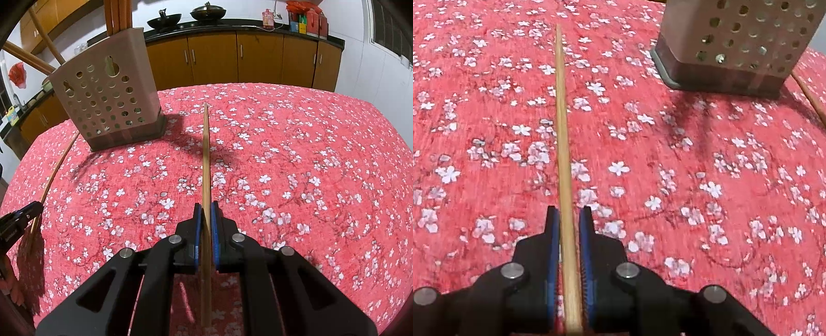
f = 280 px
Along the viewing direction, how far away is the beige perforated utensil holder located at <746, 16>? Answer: The beige perforated utensil holder located at <746, 16> sits about 16.0 centimeters away.
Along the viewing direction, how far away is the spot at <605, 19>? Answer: The spot at <605, 19> sits about 25.1 centimeters away.
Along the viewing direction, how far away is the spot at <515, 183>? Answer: The spot at <515, 183> sits about 13.3 centimeters away.
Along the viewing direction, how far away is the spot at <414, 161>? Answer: The spot at <414, 161> sits about 12.4 centimeters away.
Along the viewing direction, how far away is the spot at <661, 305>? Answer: The spot at <661, 305> sits about 7.0 centimeters away.
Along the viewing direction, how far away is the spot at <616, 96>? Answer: The spot at <616, 96> sits about 18.6 centimeters away.
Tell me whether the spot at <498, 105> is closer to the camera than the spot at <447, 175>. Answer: No
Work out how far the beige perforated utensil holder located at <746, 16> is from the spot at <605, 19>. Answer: Roughly 14.3 centimeters.
